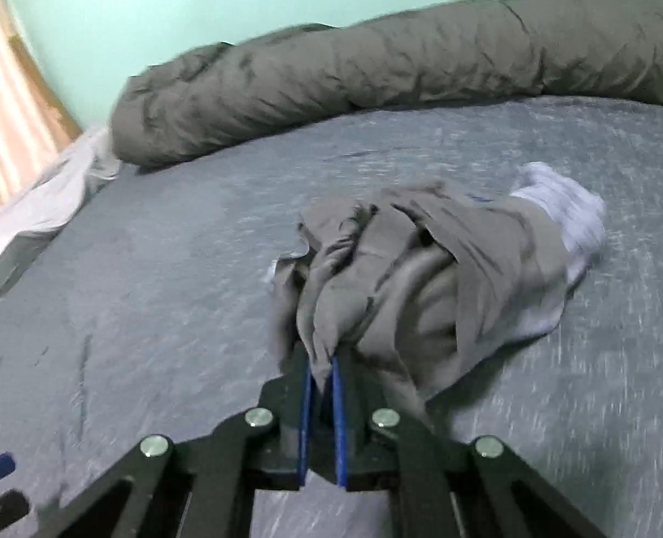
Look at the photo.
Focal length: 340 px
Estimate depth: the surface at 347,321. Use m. 0.112
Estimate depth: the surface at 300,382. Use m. 0.092
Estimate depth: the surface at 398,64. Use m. 0.424
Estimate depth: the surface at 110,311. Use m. 0.361
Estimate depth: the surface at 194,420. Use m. 0.221
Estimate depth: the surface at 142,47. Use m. 0.797
